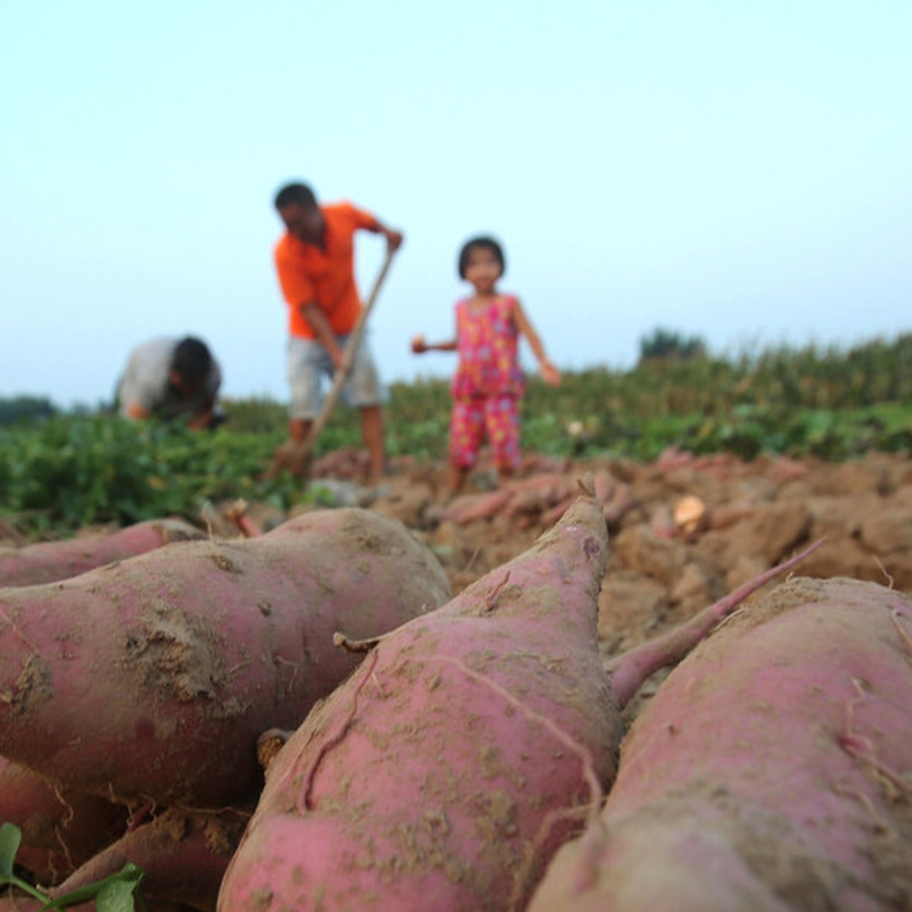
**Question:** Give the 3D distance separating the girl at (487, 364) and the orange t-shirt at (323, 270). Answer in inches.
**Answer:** Looks like 37.7 in.

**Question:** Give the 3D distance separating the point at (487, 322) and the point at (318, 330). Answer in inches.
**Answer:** Looks like 32.8 in.

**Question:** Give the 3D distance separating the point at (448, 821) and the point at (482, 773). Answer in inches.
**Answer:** Looks like 3.3 in.

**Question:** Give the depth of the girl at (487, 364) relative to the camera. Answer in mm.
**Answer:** Roughly 4825 mm.

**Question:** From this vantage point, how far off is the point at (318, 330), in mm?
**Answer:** Somewhere near 4968 mm.

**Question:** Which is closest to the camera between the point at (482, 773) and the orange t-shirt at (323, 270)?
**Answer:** The point at (482, 773) is closer to the camera.

